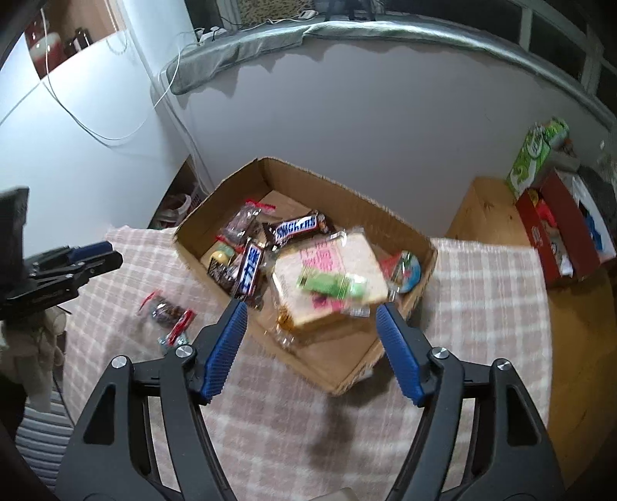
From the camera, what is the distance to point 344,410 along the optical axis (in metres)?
0.190

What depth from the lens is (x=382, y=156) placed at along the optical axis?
650 mm

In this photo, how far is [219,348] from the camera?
7.9 centimetres

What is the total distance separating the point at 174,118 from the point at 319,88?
1.488 feet

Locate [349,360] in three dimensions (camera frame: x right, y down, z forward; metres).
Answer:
(0.040, 0.116, 0.212)

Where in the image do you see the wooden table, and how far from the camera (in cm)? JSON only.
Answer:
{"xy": [482, 208], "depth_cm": 57.8}

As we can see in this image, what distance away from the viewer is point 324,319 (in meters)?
0.213

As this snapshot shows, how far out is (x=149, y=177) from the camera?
1.789 feet

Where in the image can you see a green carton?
(532, 154)

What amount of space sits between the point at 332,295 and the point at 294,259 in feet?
0.174

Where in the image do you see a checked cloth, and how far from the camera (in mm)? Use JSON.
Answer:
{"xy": [482, 278], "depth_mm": 233}

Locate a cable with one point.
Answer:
(100, 137)

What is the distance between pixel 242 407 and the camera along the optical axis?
202mm

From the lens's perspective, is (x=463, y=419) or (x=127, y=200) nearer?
(x=463, y=419)

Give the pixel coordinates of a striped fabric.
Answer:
(42,432)

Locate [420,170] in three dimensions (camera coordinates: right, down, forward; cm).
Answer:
(35.1, -23.0, 66.7)

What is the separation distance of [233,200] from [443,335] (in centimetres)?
30.9

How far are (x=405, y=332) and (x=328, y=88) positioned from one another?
58.1 centimetres

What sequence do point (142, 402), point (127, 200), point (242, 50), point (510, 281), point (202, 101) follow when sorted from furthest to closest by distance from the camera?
point (202, 101)
point (127, 200)
point (242, 50)
point (510, 281)
point (142, 402)

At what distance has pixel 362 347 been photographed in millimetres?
217

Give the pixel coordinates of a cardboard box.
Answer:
(309, 170)

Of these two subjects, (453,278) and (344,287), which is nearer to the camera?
(344,287)

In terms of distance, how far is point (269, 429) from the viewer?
18.6cm
